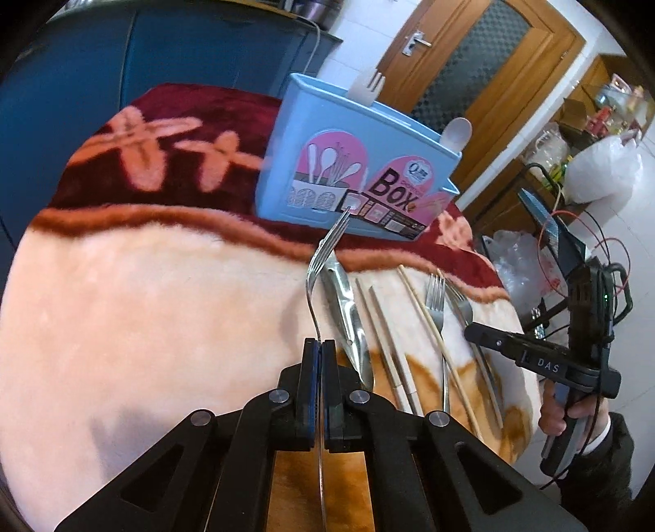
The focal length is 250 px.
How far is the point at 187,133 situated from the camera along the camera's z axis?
8.39 inches

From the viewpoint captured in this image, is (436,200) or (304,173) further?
(436,200)

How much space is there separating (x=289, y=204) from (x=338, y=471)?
0.189m

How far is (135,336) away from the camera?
0.354 ft

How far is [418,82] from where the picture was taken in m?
0.966

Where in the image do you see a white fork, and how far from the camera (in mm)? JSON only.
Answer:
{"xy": [367, 88], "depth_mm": 167}

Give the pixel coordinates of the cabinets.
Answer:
(102,74)

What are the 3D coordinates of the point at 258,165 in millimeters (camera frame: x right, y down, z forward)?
(-63, -114, 229)

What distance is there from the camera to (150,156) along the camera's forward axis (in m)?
0.175

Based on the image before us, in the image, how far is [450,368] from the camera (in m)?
0.191

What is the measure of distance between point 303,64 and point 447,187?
1240mm

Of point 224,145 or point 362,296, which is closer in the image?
point 362,296

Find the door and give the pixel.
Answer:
(471, 66)

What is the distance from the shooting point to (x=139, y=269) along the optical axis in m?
0.126

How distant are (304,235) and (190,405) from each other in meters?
0.148

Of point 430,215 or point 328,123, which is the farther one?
point 430,215

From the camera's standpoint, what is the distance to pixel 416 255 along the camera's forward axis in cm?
25.8

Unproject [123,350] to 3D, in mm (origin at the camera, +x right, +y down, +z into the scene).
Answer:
(-106, 38, 101)

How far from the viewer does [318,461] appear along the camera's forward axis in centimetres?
11.3

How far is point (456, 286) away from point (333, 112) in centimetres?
22.5
